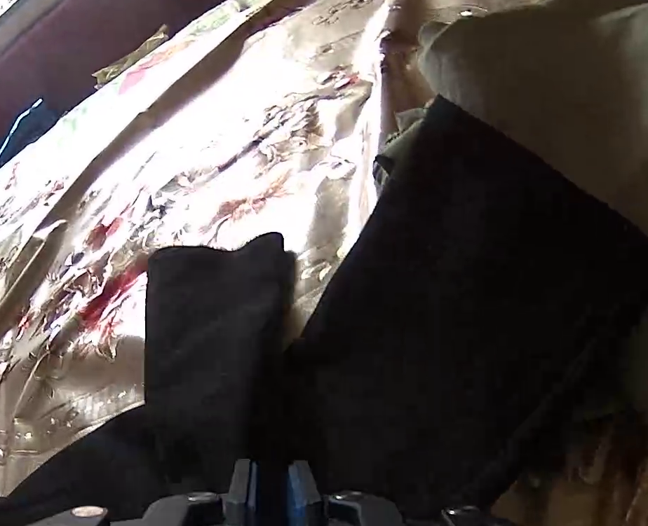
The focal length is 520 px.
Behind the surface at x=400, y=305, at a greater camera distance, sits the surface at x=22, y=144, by 142.5 centimeters.
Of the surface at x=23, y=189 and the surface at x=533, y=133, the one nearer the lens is the surface at x=533, y=133.
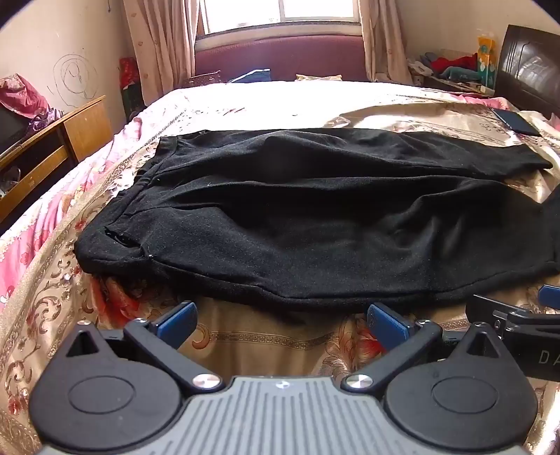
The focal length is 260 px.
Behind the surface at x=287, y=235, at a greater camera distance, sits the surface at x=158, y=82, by 146.6 centimeters.
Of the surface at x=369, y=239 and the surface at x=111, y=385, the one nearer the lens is the surface at x=111, y=385.
